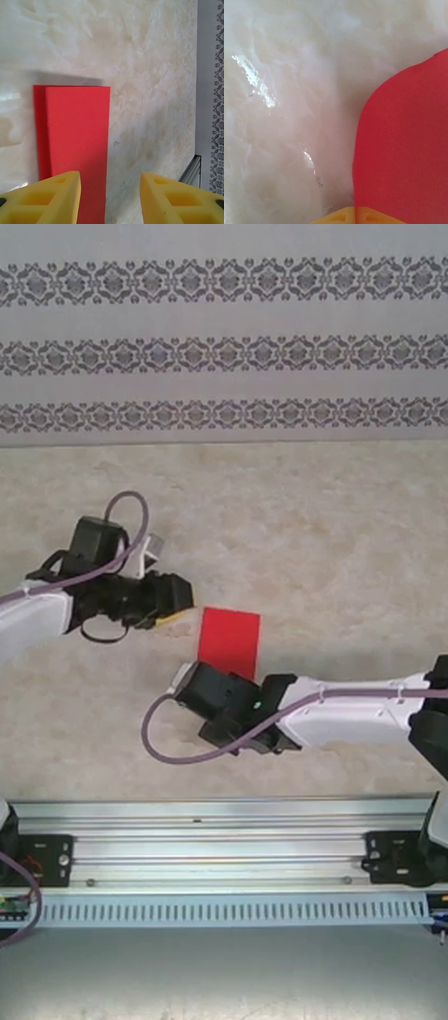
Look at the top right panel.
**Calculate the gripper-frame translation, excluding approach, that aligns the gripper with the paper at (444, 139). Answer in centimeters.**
Move 5.2 centimetres right and 1.4 centimetres up.

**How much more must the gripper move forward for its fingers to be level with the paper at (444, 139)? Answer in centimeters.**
It's 4.6 centimetres.

